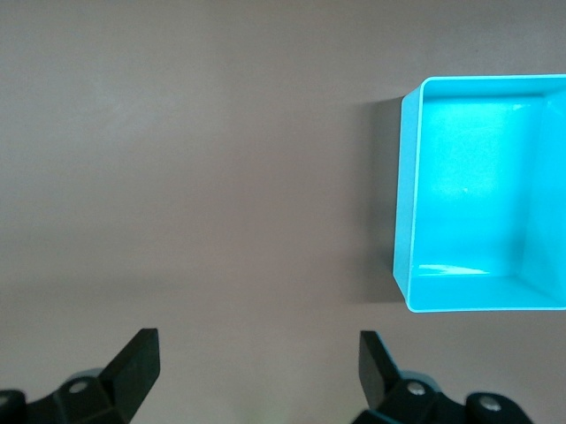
The spot at (310, 354) vs the cyan bin @ (406, 221), which is nearer the lens?
=> Looking at the spot at (310, 354) and the cyan bin @ (406, 221), the camera sits closer to the cyan bin @ (406, 221).
What depth would a depth sensor at the camera report for the spot at (254, 366)?
=> The range from the camera to the spot at (254, 366) is 56.3 cm.
Tell me the distance from the viewpoint to the spot at (399, 41).
=> Relative to the camera, the spot at (399, 41) sits at a depth of 45.2 cm.
What is the depth value of the spot at (378, 220)?
=> Looking through the camera, the spot at (378, 220) is about 50.7 cm away.
